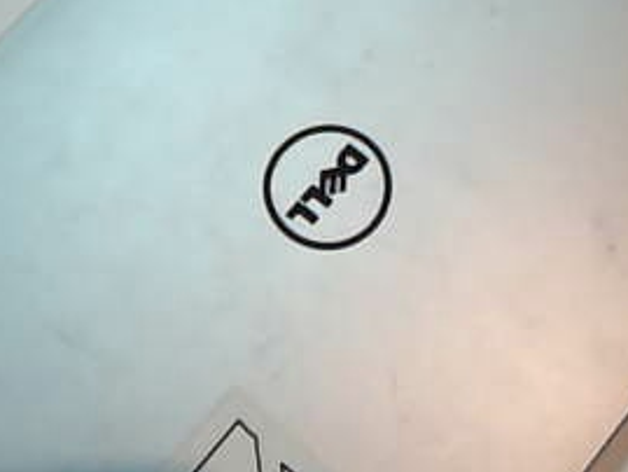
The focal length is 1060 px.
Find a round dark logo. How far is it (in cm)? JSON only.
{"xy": [325, 174], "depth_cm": 33.0}
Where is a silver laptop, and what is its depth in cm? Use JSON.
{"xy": [295, 251], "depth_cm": 32.4}
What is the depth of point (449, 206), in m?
0.33
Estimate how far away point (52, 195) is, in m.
0.33
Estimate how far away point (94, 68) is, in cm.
33.9
